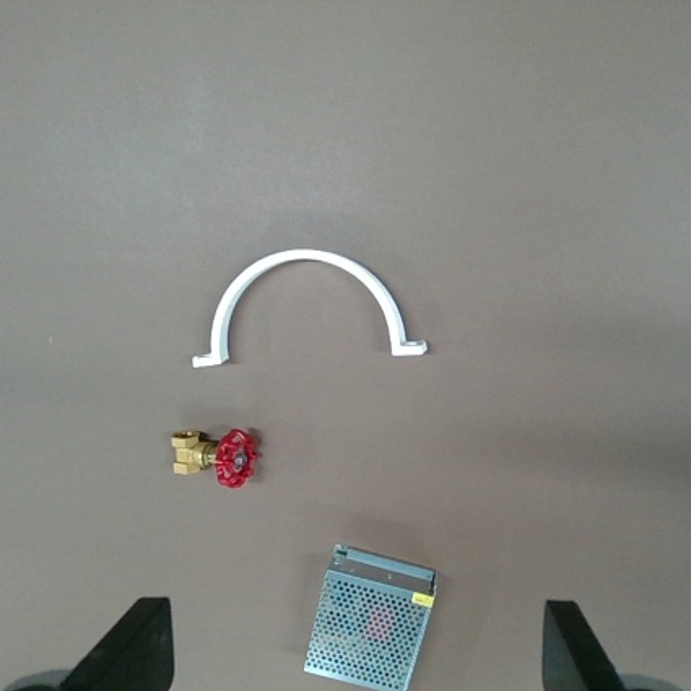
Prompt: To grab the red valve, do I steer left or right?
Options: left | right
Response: left

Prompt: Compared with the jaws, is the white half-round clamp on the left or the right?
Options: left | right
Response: right

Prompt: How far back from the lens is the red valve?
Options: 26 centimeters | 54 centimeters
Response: 54 centimeters

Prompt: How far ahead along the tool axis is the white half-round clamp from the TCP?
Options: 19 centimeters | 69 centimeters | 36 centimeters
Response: 36 centimeters

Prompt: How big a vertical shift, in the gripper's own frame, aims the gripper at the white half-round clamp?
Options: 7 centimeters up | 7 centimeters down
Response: 7 centimeters up

